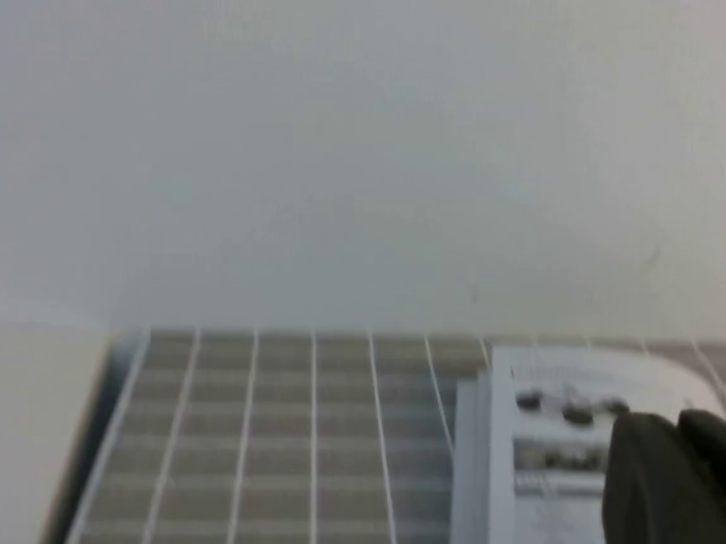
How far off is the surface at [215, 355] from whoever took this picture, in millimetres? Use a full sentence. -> From the viewpoint of this photo, the surface at [215, 355] is 658 mm away.
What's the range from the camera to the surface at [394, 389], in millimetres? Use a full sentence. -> The surface at [394, 389] has a depth from the camera of 631 mm.
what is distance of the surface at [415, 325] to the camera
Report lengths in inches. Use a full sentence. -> The surface at [415, 325] is at a depth of 27.8 in.
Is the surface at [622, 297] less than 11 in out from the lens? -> No
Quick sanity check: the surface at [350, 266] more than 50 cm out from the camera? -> Yes
